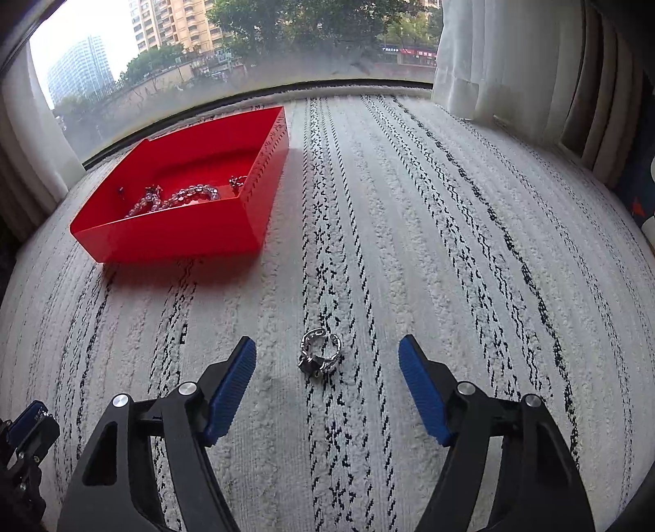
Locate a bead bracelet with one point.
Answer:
(180, 197)

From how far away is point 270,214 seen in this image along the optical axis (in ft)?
0.671

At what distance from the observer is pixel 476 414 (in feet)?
0.189

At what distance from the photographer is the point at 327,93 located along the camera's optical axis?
397 mm

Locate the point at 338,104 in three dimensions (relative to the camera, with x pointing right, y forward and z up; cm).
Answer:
(2.3, 37.3, 29.6)

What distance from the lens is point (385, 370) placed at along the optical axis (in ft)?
0.413

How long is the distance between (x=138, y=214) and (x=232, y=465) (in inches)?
10.82

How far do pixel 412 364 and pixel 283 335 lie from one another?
0.250ft

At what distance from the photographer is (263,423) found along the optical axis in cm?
11.2

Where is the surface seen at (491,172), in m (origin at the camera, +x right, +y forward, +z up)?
(0.194, 0.231, 0.116)

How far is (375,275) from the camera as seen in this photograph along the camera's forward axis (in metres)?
0.162

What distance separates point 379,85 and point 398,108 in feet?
0.319

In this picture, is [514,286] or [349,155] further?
[349,155]

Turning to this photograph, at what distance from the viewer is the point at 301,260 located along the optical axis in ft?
0.570

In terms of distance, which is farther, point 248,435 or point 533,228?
point 533,228

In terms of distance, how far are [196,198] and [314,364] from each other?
209 millimetres

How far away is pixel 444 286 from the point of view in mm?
153

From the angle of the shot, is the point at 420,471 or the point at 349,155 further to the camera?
the point at 349,155
